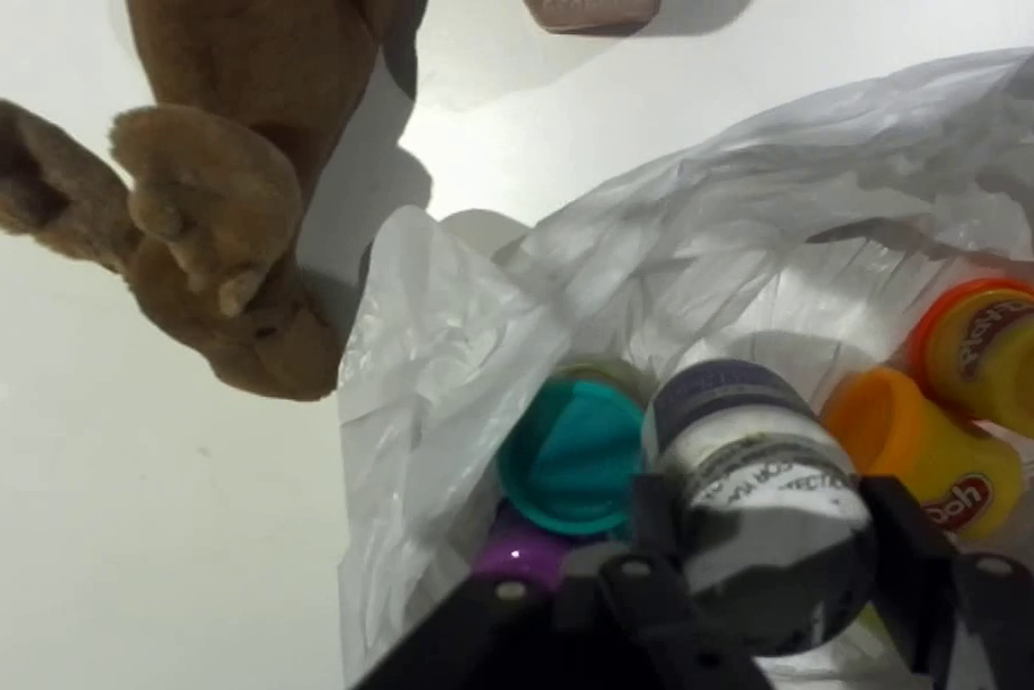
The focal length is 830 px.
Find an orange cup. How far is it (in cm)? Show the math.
Position in the image: (907, 441)
Opposite edges: (834, 391), (1010, 510)
Span in the image = √((1010 − 834)² + (510 − 391)²) = 212 px
Physical span ≈ 7.1 cm
Distance from the camera = focal length × physical span ÷ span in the image = 830 × 7.1 ÷ 212 = 27.8 cm
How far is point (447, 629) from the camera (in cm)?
10.9
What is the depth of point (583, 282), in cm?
23.1
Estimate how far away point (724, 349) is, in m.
0.302
